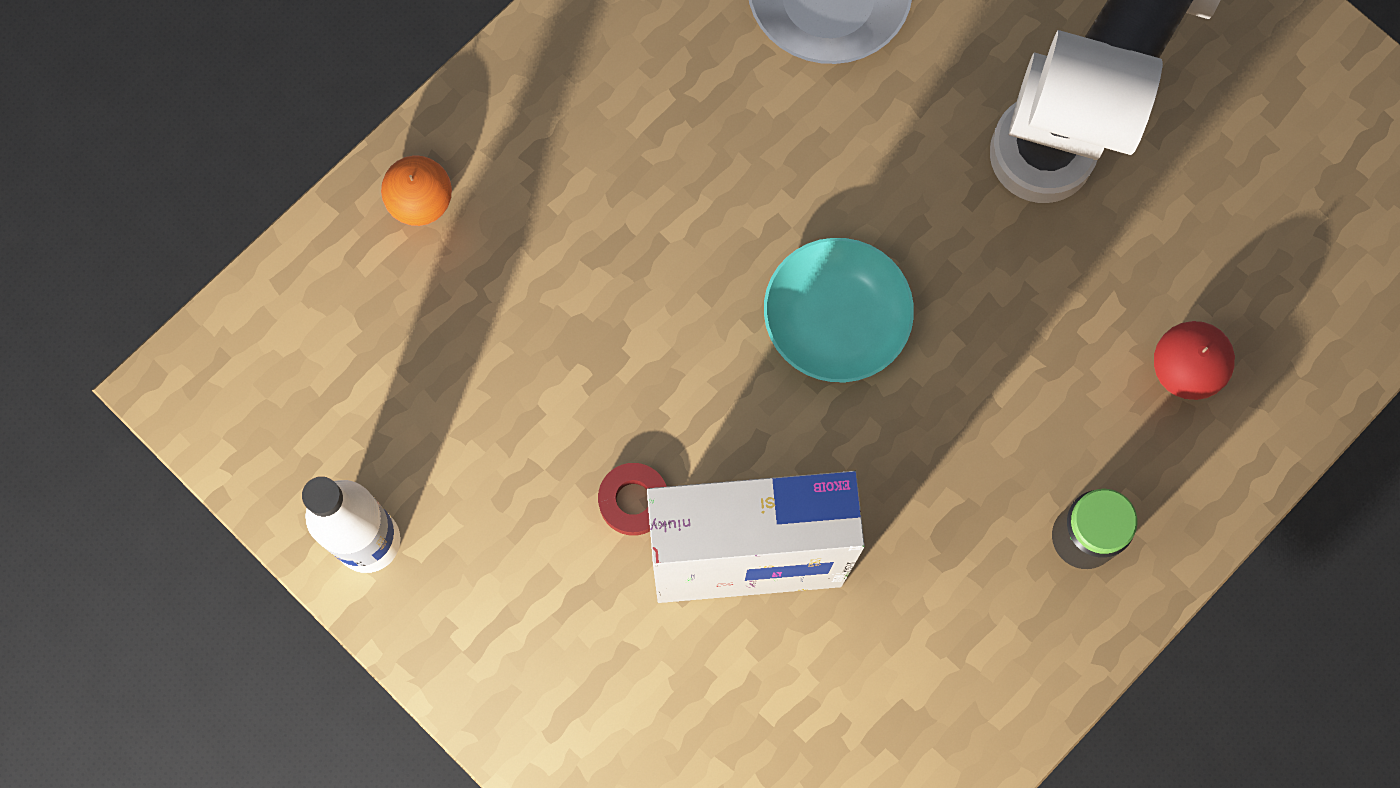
The jar near (1094, 528) appears at a camera distance of 1.67 m.
The point at (1200, 566) appears at a camera distance of 1.76 m.
The point at (377, 63) and the jar near (1094, 528) sit about 1.33 m from each other.
The z-distance from the camera to the bottle near (350, 524) is 1.59 m.
The distance from the bottle near (350, 524) to the bowl near (838, 310) is 0.51 m.
The camera sees the point at (181, 309) at a depth of 1.81 m.
